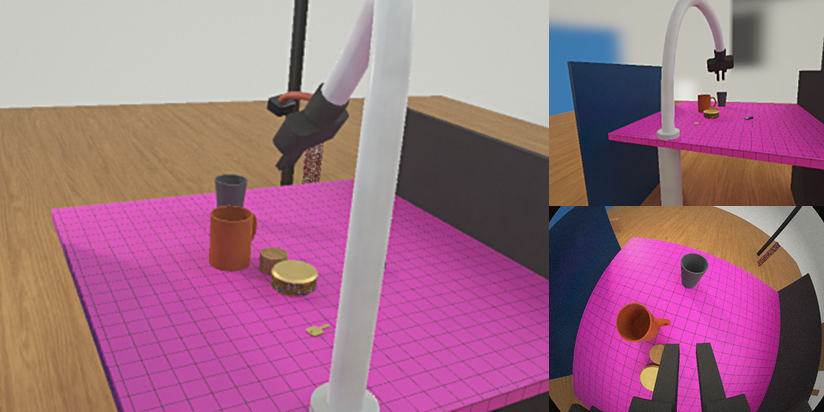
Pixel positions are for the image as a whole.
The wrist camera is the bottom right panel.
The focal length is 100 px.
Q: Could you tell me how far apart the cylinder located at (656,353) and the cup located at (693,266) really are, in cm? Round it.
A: It comes to 27cm.
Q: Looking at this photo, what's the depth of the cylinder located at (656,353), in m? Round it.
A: About 0.23m from the camera.
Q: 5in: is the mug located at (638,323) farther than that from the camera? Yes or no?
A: yes
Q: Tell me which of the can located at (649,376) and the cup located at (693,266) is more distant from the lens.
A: That's the cup.
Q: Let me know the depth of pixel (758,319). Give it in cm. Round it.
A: It's roughly 34cm from the lens.
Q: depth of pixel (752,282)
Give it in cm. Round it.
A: The depth is 39cm.
